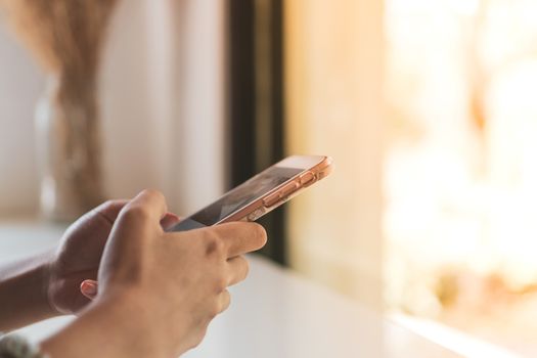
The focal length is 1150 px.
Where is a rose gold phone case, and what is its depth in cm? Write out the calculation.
Pixel: (282, 191)
Endpoints: (219, 223), (331, 163)
Apparent size = sqrt((331 - 219)^2 + (223 - 163)^2) = 127 px
Actual size: about 7.4 cm
Distance from the camera = focal length * actual size / apparent size = 1150 * 7.4 / 127 = 67.0 cm
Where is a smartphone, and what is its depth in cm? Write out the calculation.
Pixel: (262, 192)
Endpoints: (170, 229), (329, 160)
Apparent size = sqrt((329 - 170)^2 + (229 - 160)^2) = 173 px
Actual size: about 10.3 cm
Distance from the camera = focal length * actual size / apparent size = 1150 * 10.3 / 173 = 68.5 cm
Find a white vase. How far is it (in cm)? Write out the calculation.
Pixel: (68, 149)
Endpoints: (66, 81), (69, 220)
Apparent size = sqrt((69 - 66)^2 + (220 - 81)^2) = 139 px
Actual size: about 18.1 cm
Distance from the camera = focal length * actual size / apparent size = 1150 * 18.1 / 139 = 149.7 cm
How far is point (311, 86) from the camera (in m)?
1.19
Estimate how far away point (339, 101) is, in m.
1.12
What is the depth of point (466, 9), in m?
0.93
